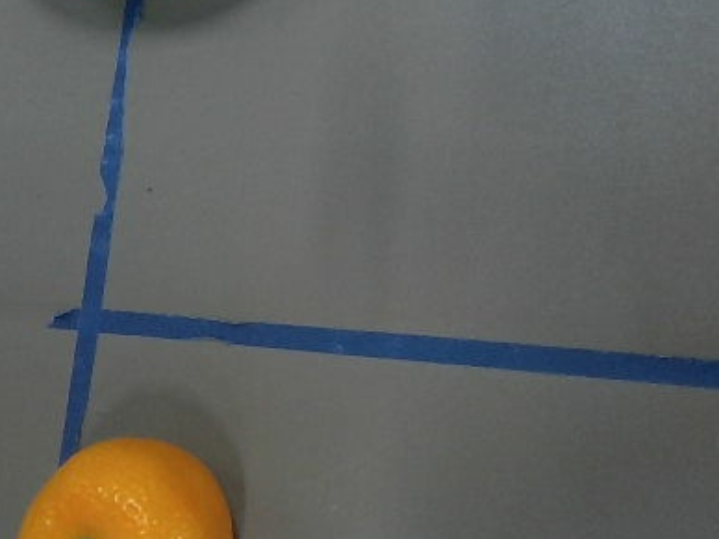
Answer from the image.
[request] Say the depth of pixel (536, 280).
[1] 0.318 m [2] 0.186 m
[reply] 1
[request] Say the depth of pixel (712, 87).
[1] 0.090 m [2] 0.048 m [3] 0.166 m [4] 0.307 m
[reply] 4
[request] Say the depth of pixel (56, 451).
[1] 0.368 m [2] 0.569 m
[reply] 1
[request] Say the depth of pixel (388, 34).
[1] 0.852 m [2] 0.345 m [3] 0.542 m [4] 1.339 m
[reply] 2
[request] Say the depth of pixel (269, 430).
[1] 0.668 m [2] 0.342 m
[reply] 2
